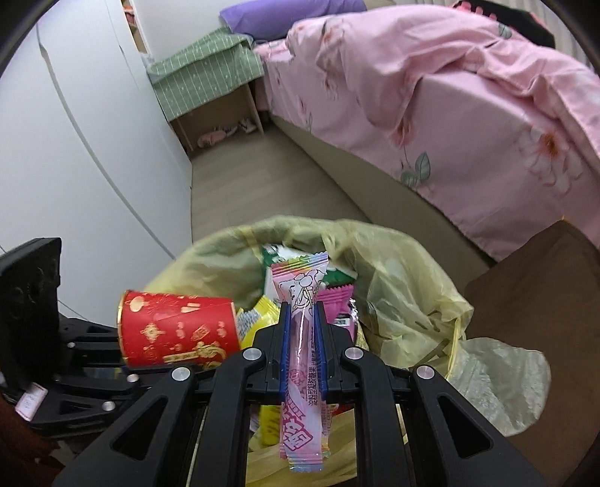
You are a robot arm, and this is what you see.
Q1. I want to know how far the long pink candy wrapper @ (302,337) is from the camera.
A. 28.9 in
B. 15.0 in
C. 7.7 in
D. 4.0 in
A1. D.

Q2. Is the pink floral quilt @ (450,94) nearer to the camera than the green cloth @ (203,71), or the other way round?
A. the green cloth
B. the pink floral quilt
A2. B.

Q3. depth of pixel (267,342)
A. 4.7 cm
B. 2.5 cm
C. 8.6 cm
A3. C.

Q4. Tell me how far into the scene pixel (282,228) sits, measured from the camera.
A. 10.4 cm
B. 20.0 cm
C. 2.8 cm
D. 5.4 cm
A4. B.

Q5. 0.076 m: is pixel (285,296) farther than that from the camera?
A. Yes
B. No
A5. A.

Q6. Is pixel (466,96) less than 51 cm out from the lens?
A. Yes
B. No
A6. A.

